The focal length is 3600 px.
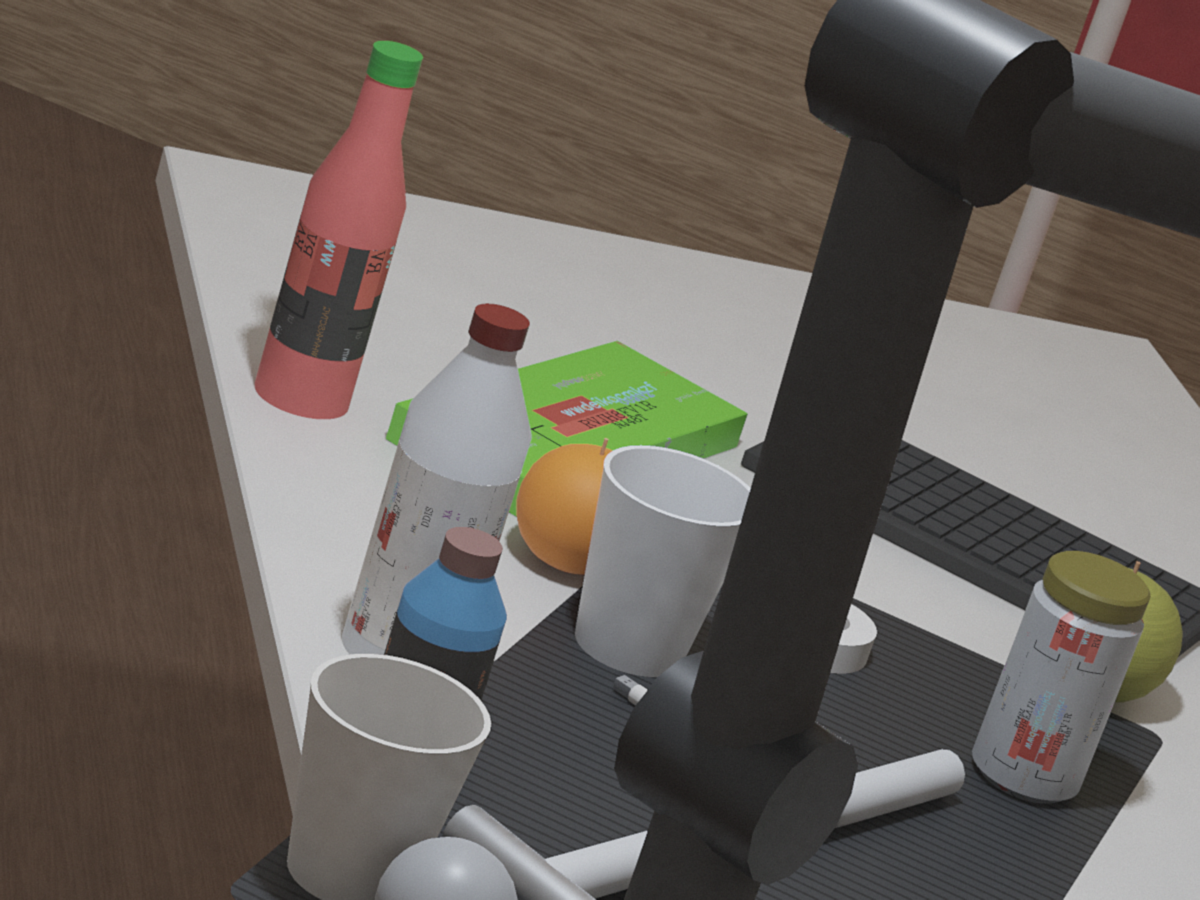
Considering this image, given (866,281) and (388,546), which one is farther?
(388,546)

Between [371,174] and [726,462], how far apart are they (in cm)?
32.9

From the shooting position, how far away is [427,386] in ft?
6.20

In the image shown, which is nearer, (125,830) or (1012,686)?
(1012,686)

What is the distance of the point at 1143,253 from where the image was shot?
421.4 centimetres

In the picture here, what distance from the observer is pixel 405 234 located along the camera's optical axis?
8.230 feet

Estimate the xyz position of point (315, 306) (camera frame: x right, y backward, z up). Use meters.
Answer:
(-0.171, -2.159, 0.086)

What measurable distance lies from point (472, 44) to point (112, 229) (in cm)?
49.8

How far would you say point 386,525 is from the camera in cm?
190.1

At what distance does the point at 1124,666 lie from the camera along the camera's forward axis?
1.98 metres

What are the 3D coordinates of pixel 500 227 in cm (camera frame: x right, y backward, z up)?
(-7.1, -257.4, 15.9)

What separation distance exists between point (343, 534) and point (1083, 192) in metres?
0.75

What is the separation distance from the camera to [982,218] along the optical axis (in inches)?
168.02

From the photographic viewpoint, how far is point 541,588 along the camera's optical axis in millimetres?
2071

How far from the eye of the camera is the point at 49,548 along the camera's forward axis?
354.9cm

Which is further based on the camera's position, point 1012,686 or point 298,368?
point 298,368

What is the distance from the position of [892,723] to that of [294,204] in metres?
0.68
